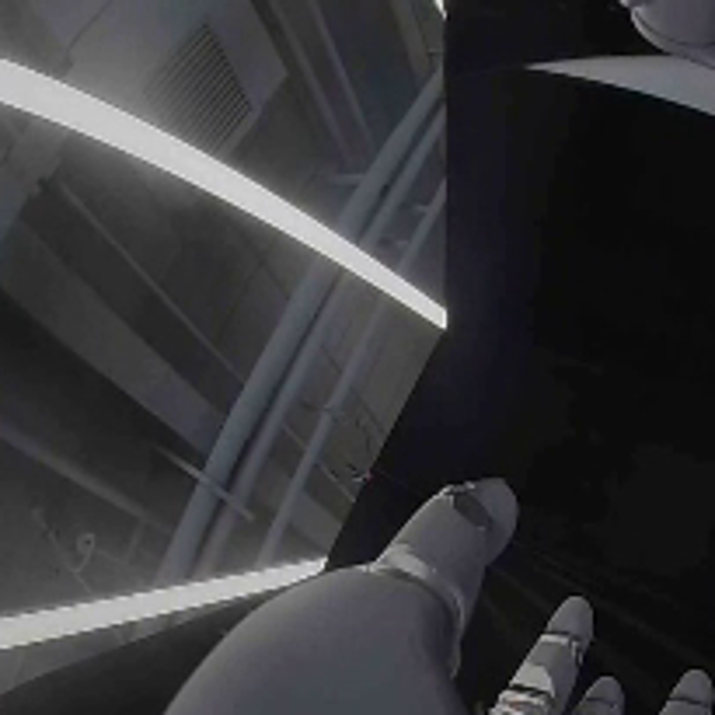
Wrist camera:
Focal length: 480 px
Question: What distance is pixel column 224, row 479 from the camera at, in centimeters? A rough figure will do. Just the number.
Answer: 263

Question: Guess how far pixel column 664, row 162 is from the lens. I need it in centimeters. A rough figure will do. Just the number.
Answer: 118

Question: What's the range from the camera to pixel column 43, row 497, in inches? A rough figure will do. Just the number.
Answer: 86

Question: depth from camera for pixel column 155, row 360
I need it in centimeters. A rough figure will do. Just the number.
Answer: 249

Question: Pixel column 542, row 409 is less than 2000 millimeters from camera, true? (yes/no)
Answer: yes

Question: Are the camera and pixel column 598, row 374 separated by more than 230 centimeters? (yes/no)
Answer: no

